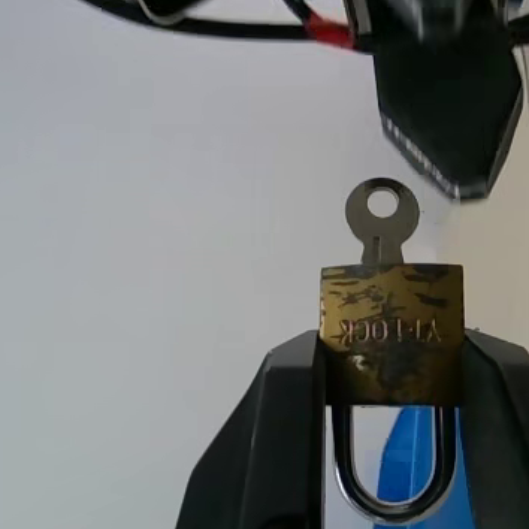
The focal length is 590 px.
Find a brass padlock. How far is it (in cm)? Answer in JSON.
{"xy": [390, 332], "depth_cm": 9.4}
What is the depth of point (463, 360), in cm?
9.2
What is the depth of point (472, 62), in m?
0.11
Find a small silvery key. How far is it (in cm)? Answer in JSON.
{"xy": [380, 217], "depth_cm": 11.2}
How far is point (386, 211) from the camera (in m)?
0.12
